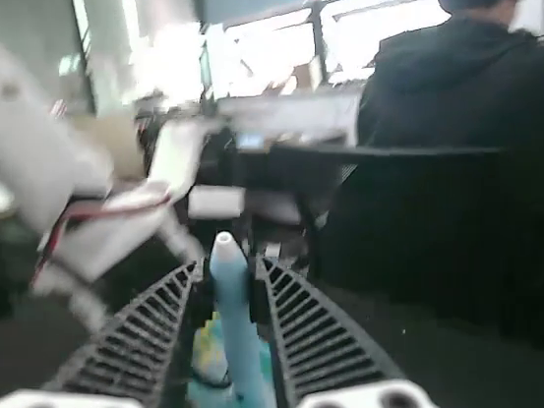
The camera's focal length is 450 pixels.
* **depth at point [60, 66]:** 96.9in
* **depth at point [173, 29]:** 100.8in
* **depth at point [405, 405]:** 3.0in
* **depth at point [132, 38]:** 102.6in
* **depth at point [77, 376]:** 3.2in
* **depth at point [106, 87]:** 102.5in
